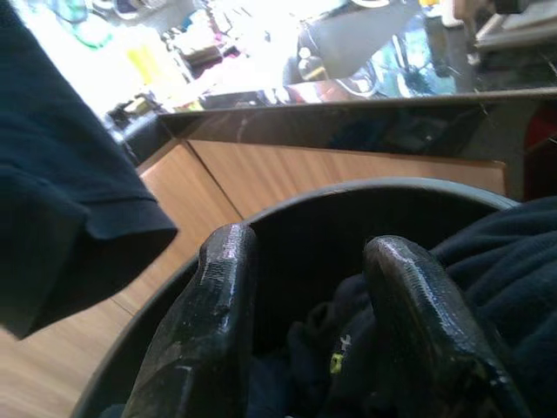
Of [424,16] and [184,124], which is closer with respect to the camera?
[424,16]

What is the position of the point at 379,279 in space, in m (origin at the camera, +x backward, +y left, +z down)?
(-0.088, -0.025, 0.018)

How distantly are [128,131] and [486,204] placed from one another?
118.7 cm

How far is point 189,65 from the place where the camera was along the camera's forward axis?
141.9 centimetres

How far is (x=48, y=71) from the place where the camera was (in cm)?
21.1

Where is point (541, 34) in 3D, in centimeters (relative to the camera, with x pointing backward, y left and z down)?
(-37.9, -28.2, -18.7)

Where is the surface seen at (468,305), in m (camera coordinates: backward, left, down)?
(-0.065, -0.035, 0.018)

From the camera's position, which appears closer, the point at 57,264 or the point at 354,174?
the point at 57,264

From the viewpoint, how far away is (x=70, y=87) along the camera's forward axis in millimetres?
221

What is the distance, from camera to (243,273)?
0.07 meters

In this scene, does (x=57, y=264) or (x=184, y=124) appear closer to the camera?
(x=57, y=264)

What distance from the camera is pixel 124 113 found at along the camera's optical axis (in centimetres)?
136.6

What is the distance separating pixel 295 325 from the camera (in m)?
0.27

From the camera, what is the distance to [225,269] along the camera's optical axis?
7.1cm

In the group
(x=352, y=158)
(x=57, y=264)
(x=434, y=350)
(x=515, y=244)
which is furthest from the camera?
(x=352, y=158)

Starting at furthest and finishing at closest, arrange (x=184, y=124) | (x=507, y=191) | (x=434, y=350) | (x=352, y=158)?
(x=184, y=124) → (x=352, y=158) → (x=507, y=191) → (x=434, y=350)

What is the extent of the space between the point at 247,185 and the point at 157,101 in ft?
1.60

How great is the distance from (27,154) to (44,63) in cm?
5.9

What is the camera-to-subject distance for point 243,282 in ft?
0.23

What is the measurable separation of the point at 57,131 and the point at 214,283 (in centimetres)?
19.3

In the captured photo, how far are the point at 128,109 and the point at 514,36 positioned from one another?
1.31 m

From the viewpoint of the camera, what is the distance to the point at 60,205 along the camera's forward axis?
0.18m

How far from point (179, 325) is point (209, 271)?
0.01 m
